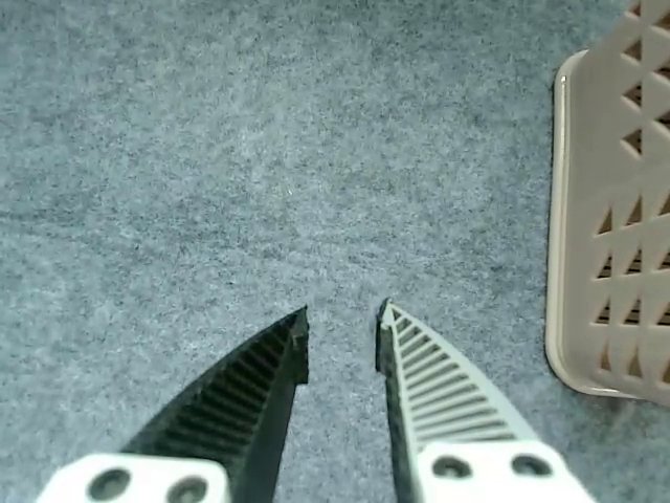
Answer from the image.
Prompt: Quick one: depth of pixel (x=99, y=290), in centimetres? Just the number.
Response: 18.8

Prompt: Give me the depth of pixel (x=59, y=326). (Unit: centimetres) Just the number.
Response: 18.5

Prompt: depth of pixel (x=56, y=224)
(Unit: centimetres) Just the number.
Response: 19.1

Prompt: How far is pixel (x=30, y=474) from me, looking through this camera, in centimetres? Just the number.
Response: 17.7

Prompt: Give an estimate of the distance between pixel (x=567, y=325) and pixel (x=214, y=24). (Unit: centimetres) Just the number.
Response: 19.0

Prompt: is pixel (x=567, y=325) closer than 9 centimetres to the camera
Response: No

